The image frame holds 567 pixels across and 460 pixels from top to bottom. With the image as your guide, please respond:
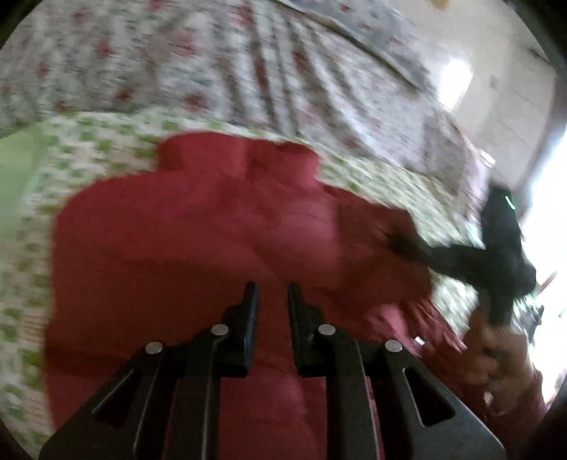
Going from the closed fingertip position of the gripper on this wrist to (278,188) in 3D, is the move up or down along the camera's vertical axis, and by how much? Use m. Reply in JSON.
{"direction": "up", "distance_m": 0.098}

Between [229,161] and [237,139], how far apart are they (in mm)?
49

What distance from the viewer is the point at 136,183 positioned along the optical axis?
0.241 meters

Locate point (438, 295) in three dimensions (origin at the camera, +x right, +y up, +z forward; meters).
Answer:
(0.310, -0.121, 0.309)

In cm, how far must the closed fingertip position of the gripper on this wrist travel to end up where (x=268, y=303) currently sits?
7.9

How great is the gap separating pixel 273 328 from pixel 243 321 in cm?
11.4

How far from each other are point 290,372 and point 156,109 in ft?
1.373

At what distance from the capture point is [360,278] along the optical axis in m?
0.239

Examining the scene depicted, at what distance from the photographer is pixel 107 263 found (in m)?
0.160

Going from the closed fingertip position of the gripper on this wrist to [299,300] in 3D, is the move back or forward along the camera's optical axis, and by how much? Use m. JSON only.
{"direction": "back", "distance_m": 0.030}

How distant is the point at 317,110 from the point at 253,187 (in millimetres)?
247

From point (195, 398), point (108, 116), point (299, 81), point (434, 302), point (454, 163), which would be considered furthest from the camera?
point (454, 163)

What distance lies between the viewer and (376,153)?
0.523m

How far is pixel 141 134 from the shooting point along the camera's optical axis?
11.42 inches

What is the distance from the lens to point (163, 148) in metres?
0.263

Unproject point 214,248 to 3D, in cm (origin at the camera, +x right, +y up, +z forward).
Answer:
(-6.2, -1.7, 22.4)

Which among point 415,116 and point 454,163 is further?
point 454,163

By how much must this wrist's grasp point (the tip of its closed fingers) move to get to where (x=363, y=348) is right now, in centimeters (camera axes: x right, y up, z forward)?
(3.5, -1.0, -6.1)

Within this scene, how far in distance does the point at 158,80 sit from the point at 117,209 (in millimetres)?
222

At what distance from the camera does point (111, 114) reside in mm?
259

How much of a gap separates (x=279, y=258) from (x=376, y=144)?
464mm

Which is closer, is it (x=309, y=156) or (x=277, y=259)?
(x=277, y=259)

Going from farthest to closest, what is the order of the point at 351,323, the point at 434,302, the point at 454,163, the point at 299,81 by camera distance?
the point at 454,163 > the point at 299,81 > the point at 434,302 > the point at 351,323

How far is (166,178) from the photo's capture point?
0.258 meters

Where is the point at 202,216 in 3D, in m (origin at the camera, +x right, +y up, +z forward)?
(-0.084, 0.018, 0.253)

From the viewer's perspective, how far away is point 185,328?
0.155m

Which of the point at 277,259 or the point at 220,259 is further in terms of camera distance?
the point at 277,259
